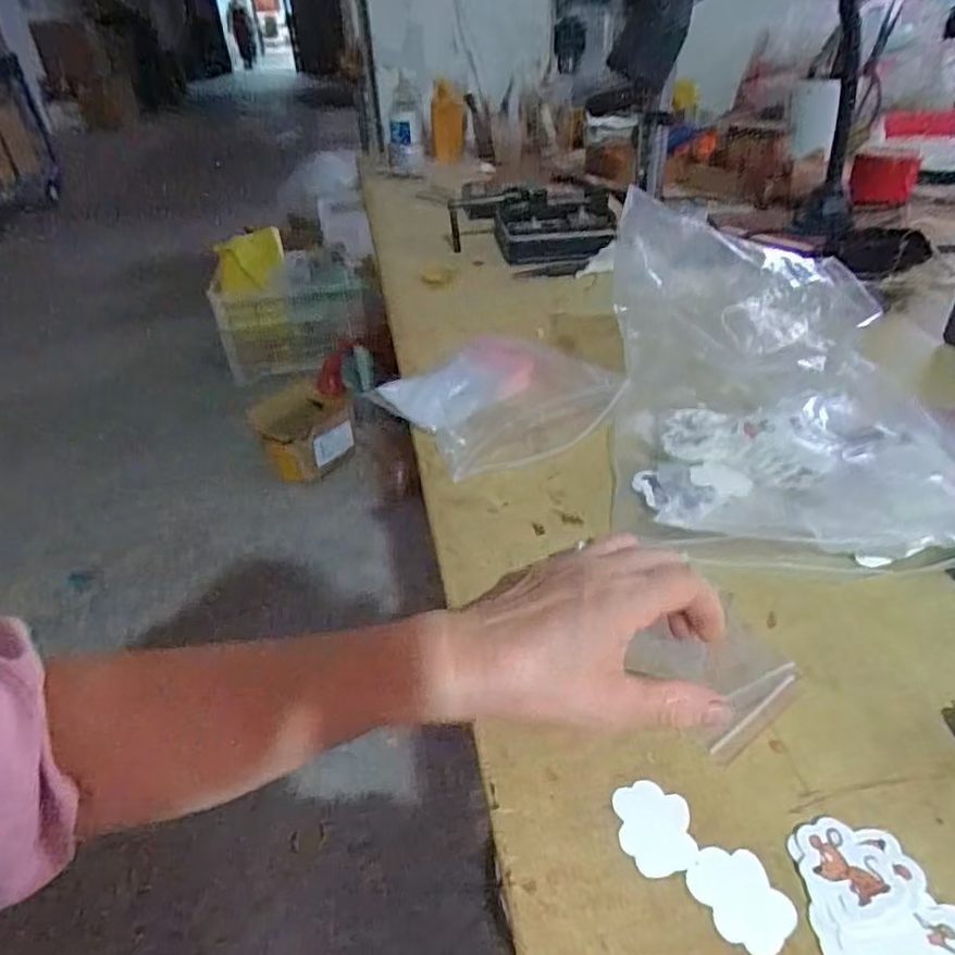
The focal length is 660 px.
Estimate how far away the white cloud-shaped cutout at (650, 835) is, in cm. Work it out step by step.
Edges: (643, 779), (666, 878)
Physical size ≈ 4.6 cm
Size in pixels = √((666 − 643)² + (878 − 779)²) = 102 px
Distance from the camera = focal length × physical size / size in pixels = 660 × 4.6 / 102 = 29.8 cm
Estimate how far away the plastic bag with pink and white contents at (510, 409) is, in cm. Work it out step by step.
Edges: (369, 397), (620, 378)
Physical size ≈ 22.8 cm
Size in pixels = √((620 − 369)² + (397 − 378)²) = 252 px
Distance from the camera = focal length × physical size / size in pixels = 660 × 22.8 / 252 = 59.7 cm
